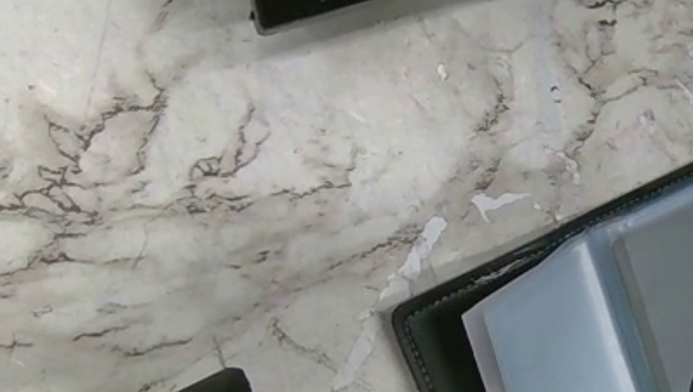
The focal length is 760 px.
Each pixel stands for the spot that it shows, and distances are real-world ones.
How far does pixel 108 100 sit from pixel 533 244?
5.19 inches

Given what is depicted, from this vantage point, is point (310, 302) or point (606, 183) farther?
point (606, 183)

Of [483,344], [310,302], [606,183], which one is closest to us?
[483,344]

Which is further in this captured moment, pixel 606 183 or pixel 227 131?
pixel 606 183

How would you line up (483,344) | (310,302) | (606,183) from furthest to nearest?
(606,183), (310,302), (483,344)

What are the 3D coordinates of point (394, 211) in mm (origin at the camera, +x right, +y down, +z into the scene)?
(16, 5, 241)

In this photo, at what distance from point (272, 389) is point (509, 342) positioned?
7.3 centimetres

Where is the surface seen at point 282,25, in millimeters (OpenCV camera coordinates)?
(-15, -42, 204)

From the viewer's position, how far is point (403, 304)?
236mm

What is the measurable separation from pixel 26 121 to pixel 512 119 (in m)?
0.139

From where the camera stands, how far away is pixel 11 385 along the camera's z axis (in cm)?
21.9

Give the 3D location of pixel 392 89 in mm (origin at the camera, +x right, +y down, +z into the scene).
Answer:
(15, -32, 241)

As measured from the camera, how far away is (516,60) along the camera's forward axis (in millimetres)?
250

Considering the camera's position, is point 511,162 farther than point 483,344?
Yes

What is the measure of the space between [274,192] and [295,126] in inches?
0.81

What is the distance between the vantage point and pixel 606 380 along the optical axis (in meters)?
0.242

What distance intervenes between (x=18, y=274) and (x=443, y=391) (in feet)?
0.403

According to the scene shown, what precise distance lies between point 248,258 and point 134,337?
0.124ft

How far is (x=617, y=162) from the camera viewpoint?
25.7 centimetres

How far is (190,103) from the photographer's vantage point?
22.9 cm

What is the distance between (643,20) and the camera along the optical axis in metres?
0.259

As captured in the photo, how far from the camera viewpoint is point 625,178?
10.14 inches

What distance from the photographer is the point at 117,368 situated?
0.735 feet
